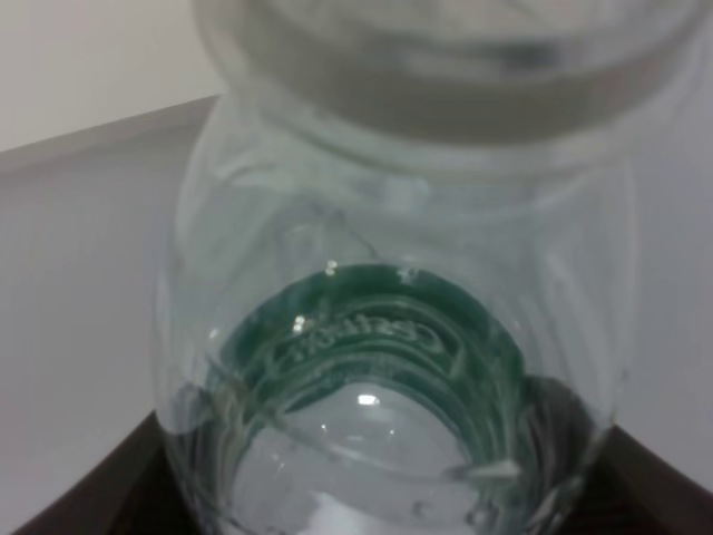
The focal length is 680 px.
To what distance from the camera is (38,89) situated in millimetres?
284
